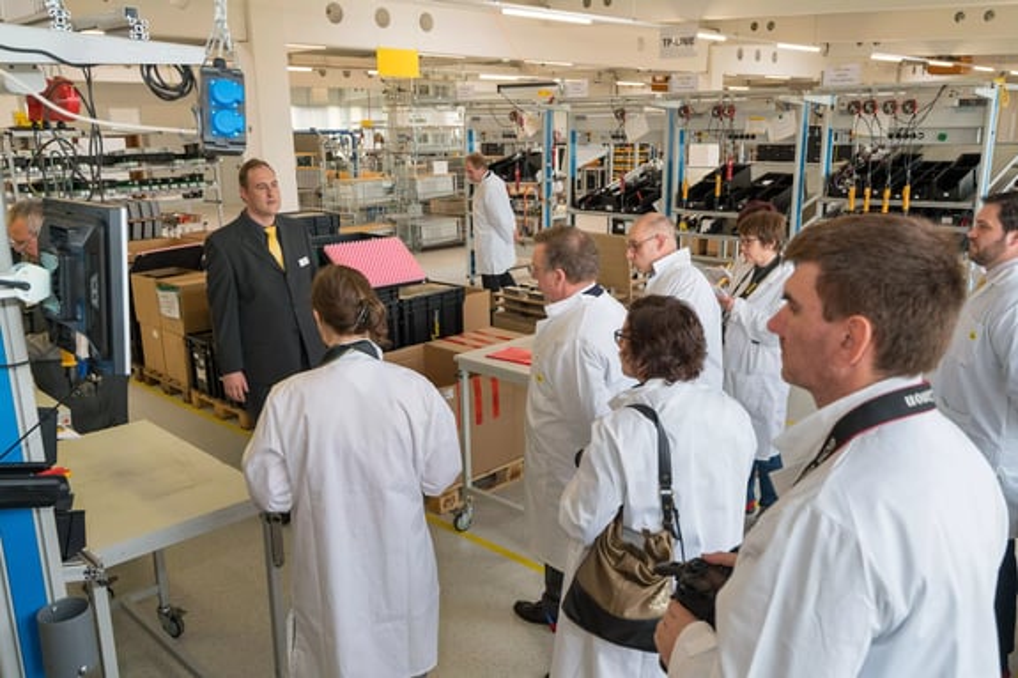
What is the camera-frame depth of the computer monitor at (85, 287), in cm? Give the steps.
Opposite edges: (89, 202), (93, 370)
Real span across the line of sight ≈ 37.6 cm
Span in the image = √((93 − 89)² + (370 − 202)²) = 168 px
Focal length ≈ 770 px
Distance from the camera = focal length × real span ÷ span in the image = 770 × 37.6 ÷ 168 = 172.3 cm
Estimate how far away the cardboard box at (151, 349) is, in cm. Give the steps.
Opposite edges: (150, 325), (155, 375)
Real span across the line of sight ≈ 38.7 cm
Span in the image = √((155 − 150)² + (375 − 325)²) = 50 px
Distance from the camera = focal length × real span ÷ span in the image = 770 × 38.7 ÷ 50 = 596.0 cm
